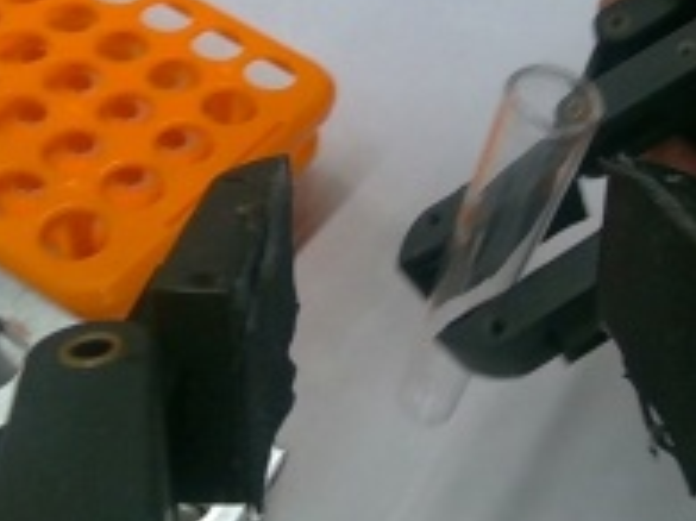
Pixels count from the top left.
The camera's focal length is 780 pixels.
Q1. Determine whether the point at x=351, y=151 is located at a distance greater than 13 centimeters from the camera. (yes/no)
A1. yes

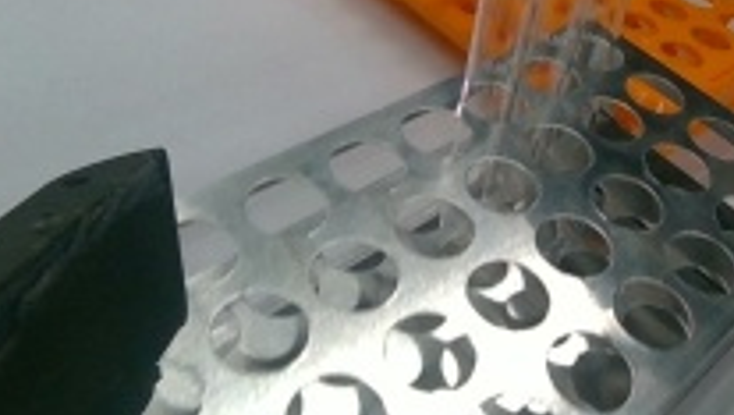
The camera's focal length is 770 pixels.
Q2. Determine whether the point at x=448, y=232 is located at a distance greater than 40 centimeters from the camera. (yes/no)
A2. no

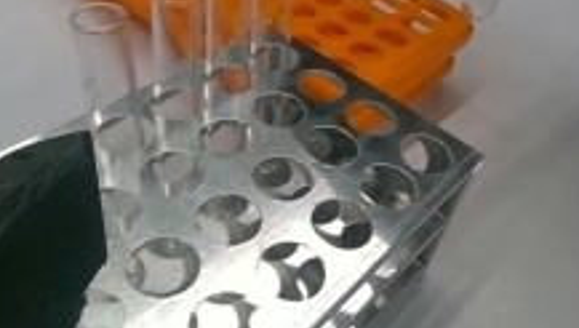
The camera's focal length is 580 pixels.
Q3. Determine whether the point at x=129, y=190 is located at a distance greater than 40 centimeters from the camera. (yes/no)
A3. no

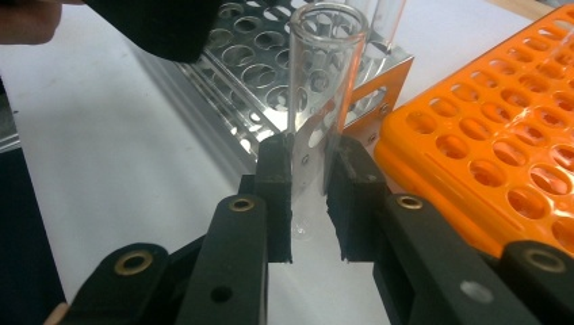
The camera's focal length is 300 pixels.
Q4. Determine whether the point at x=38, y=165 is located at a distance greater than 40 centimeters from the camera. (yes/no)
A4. no

